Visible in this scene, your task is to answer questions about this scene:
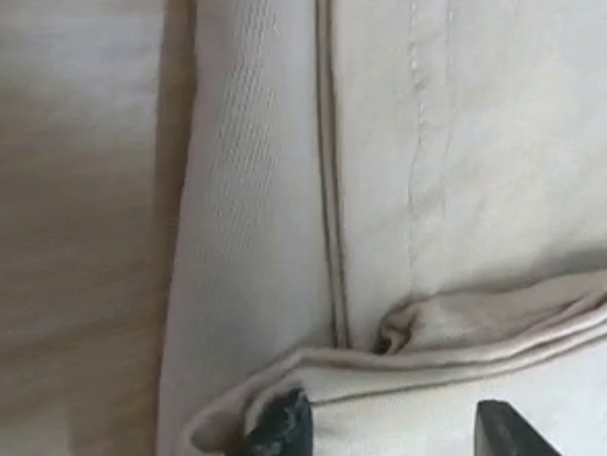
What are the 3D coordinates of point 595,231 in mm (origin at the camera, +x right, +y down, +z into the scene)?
(70, 0, 191)

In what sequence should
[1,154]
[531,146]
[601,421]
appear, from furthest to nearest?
1. [601,421]
2. [531,146]
3. [1,154]

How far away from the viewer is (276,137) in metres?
0.122

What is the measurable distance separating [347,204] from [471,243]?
1.50 inches

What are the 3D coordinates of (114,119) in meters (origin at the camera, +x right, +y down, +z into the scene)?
(-0.024, -0.014, 0.109)

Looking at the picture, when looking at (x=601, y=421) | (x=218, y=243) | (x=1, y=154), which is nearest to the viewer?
(x=1, y=154)

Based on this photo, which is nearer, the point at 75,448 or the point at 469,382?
the point at 75,448

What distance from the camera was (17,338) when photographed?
11.4cm

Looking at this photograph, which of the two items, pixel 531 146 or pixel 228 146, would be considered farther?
pixel 531 146

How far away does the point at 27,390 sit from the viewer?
4.66 inches

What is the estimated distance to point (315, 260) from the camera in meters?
0.139

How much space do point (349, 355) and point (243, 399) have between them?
0.022 m

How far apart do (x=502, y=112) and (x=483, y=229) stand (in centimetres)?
2.5

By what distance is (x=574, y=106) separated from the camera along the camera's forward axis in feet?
0.538

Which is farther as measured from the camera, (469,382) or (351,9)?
(469,382)

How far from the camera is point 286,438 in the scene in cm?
11.8

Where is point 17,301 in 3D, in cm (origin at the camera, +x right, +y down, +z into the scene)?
(-3.7, 1.0, 11.2)

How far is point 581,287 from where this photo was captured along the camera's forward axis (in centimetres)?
19.2

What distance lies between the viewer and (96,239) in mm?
115

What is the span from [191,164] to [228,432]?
0.048m

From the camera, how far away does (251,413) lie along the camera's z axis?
0.137 meters

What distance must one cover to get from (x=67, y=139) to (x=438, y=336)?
0.085 metres

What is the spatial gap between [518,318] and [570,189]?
0.101 feet
